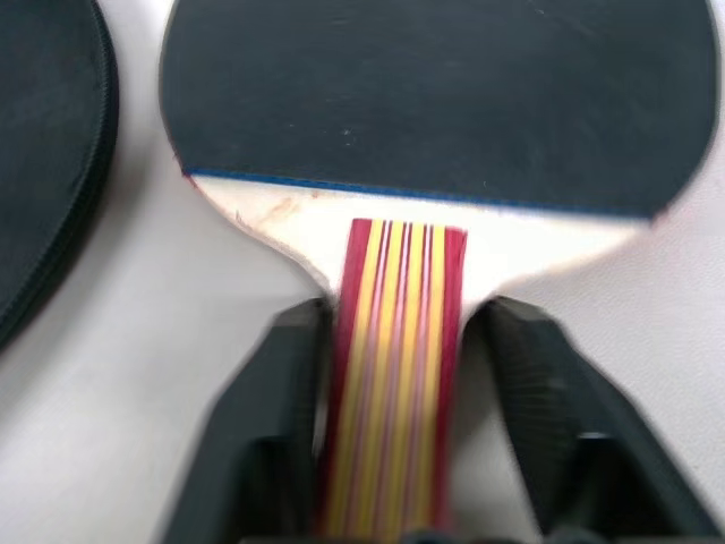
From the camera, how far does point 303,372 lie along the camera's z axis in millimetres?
66

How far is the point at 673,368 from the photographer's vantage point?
0.337 feet

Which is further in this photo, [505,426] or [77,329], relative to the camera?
[77,329]

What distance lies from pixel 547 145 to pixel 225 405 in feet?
0.287

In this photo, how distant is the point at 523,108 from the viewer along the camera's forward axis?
0.104m

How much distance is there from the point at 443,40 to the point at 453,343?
0.245 ft

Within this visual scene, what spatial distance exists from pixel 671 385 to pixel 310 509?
8.7 centimetres

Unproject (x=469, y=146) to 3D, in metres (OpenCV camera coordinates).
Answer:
(0.026, -0.029, 0.103)

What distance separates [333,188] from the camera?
0.332 feet

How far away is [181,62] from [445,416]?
0.342 ft

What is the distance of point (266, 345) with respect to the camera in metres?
0.071

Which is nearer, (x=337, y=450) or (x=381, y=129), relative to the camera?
(x=337, y=450)

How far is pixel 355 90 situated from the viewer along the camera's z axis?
0.355 feet

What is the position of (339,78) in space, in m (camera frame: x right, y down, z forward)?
(-0.004, -0.047, 0.109)

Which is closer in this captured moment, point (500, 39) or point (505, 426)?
point (505, 426)

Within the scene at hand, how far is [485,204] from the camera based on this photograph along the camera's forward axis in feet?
0.323

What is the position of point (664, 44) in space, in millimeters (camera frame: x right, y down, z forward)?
(75, -55, 107)

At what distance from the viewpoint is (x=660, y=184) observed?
99mm

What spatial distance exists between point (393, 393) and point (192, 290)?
0.063 metres

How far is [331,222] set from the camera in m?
0.098

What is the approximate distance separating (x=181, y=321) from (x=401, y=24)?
0.092 metres
